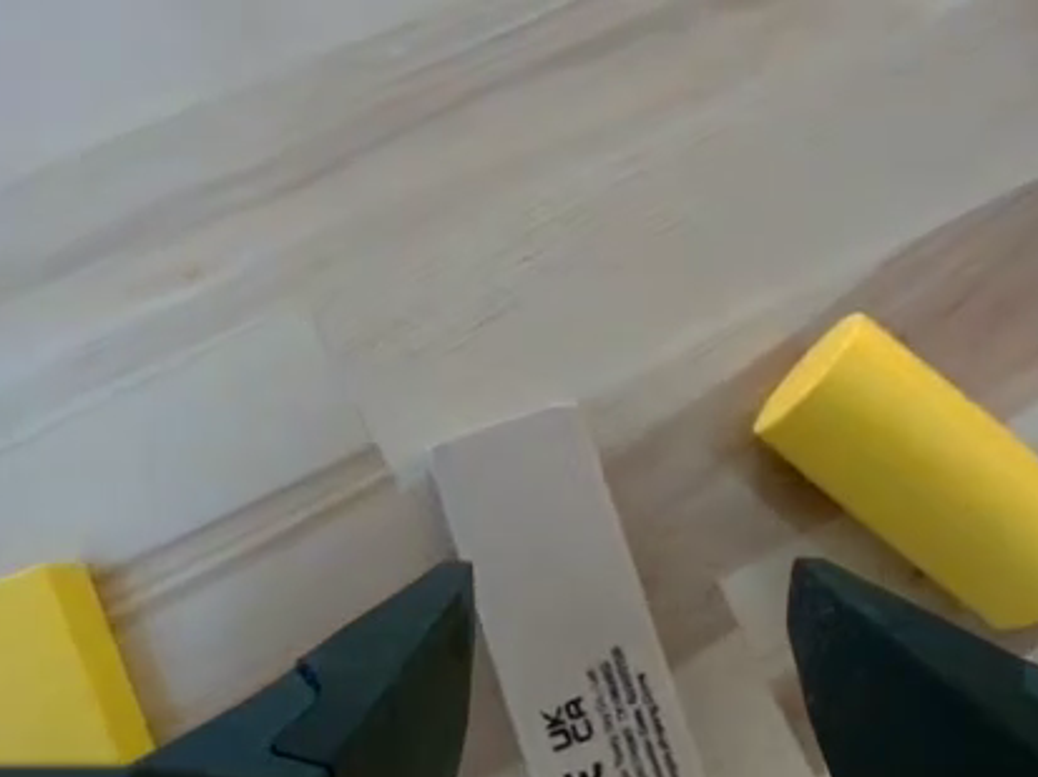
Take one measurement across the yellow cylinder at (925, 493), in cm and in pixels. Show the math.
Actual span ≈ 3.0 cm
Edges: (885, 544), (989, 415)
Apparent span = √((989 - 885)² + (544 - 415)²) = 166 px
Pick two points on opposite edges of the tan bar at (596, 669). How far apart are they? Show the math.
Actual span ≈ 3.1 cm
Edges: (505, 701), (660, 648)
Apparent span = √((660 - 505)² + (701 - 648)²) = 164 px
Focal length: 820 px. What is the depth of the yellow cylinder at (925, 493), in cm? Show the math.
Distance = focal length × actual span / apparent span = 820 × 3.0 / 166 = 14.8 cm
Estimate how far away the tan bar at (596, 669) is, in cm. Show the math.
Distance = focal length × actual span / apparent span = 820 × 3.1 / 164 = 15.5 cm
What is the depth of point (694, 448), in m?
0.16
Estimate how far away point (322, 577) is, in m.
0.15
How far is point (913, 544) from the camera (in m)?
0.15
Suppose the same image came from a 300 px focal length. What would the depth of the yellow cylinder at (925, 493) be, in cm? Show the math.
Distance = focal length × actual span / apparent span = 300 × 3.0 / 166 = 5.4 cm
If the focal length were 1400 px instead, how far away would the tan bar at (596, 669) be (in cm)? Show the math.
Distance = focal length × actual span / apparent span = 1400 × 3.1 / 164 = 26.5 cm
